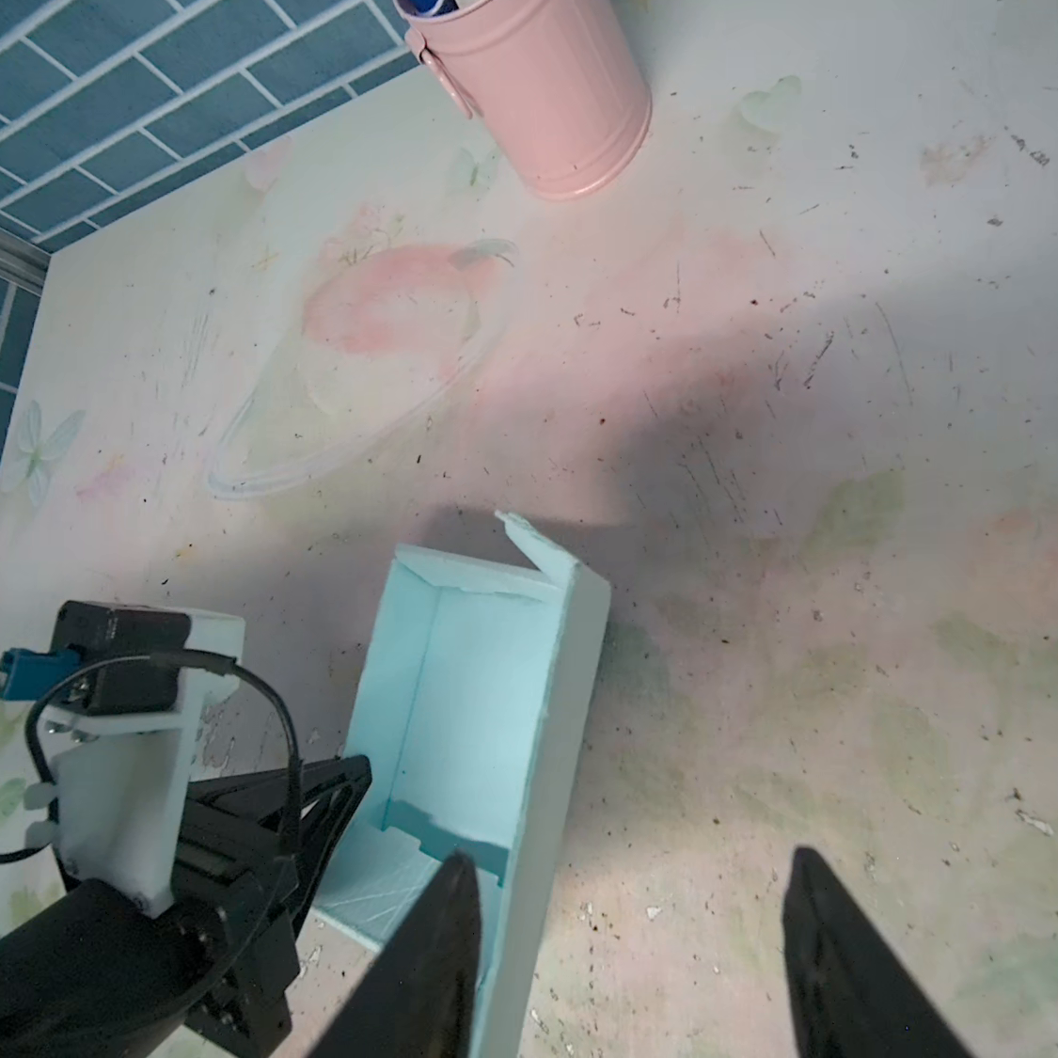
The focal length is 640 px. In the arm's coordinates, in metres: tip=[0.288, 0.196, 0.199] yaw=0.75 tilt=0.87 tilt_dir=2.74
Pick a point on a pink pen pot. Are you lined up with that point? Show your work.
Pink pen pot: at (527, 56)
Spot straight below the gripper: (816, 790)
Error right in the picture ≈ -0.092 m
Error up in the picture ≈ 0.314 m
Picture right, in the arm's axes = (cos(yaw), sin(yaw)) = (cos(0.75), sin(0.75)) = (0.732, 0.682)
Picture up, in the arm's axes = (-sin(yaw), cos(yaw)) = (-0.682, 0.732)
Move = error right * picture right + error up * picture up = -0.092 * (0.732, 0.682) + 0.314 * (-0.682, 0.732) = (-0.281, 0.167) m
New position = tip + move = (0.288, 0.196) + (-0.281, 0.167) = (0.007, 0.363) m
Length of the move = sqrt((-0.281)^2 + 0.167^2) = 0.327 m
Lined up (within 0.02 m)? 0.327 >= 0.02, so no
